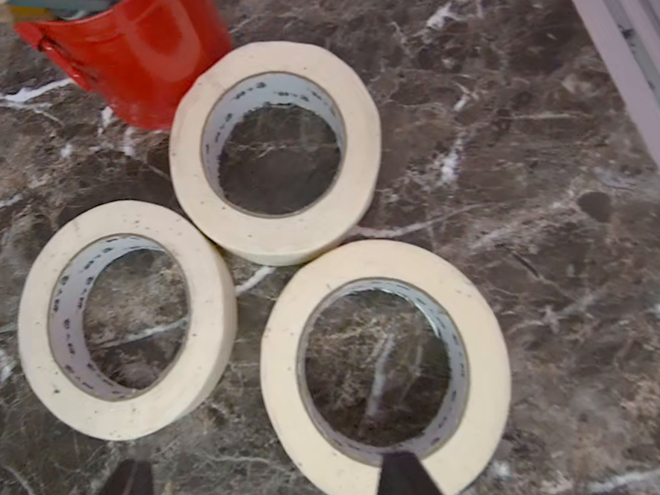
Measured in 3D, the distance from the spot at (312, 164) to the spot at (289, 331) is 4 in.
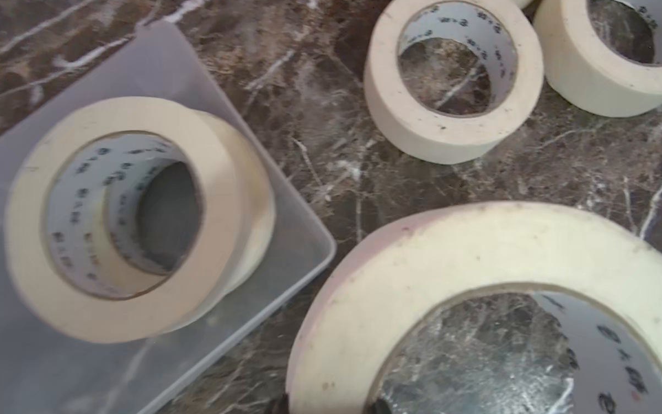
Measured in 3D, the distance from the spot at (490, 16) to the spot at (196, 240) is 9 in.
